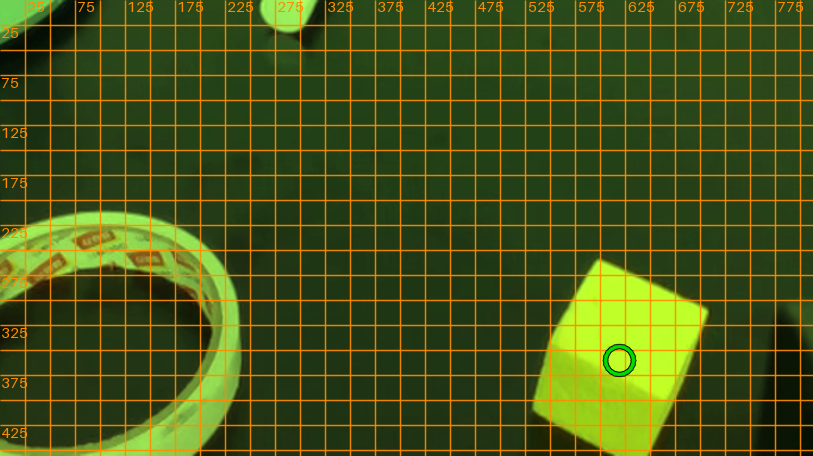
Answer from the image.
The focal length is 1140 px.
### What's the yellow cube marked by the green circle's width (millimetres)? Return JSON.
{"result_mm": 36}

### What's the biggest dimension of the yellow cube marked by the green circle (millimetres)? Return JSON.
{"result_mm": 51}

